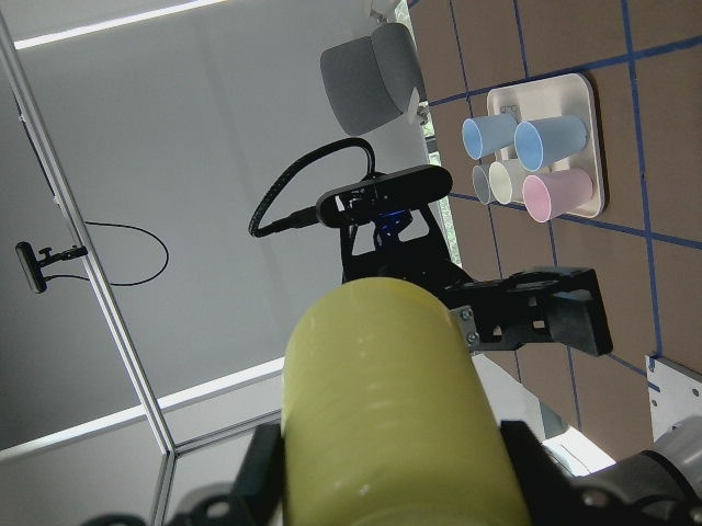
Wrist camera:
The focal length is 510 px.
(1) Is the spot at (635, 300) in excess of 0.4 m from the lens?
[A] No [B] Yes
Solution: B
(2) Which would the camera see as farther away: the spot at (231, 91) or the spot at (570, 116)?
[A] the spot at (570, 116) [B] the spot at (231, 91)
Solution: B
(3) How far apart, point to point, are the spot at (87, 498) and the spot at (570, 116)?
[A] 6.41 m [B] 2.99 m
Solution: B
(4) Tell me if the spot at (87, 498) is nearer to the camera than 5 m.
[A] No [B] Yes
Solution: B
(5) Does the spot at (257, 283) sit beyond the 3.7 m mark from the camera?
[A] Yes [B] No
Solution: B
